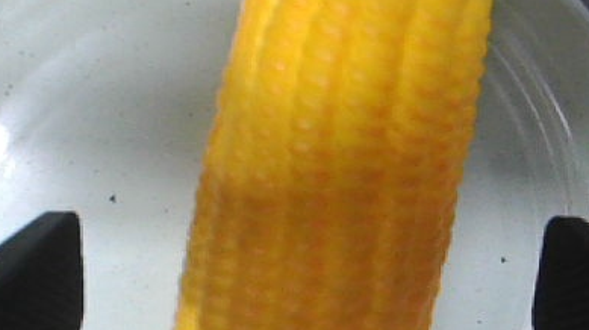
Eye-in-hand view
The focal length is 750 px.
**Question:** Along the gripper's forward direction, how far do the fingertips have left to the cream plate in mm? Just the number.
**Answer:** 51

**Question:** Before approaching the cream plate, how far must I move horizontally and vertically to be lined up in mm?
**Answer:** left by 61 / up by 18

